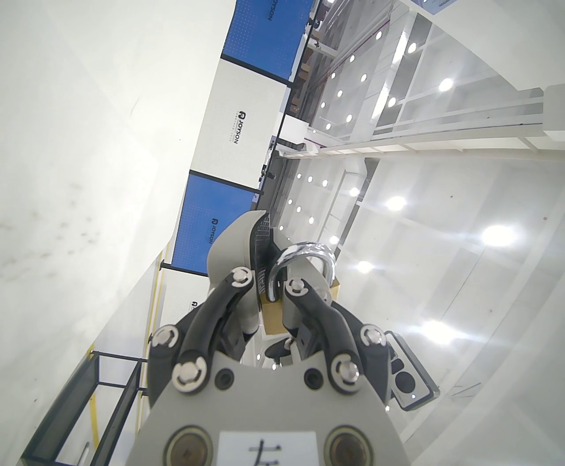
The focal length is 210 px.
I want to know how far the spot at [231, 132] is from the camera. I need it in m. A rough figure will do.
2.6

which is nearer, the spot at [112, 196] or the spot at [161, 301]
spot at [112, 196]

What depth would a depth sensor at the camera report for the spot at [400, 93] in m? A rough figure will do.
7.9

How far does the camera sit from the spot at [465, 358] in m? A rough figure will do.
5.5

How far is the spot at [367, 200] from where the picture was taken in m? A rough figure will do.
8.6

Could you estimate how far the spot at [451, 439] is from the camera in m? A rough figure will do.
5.2

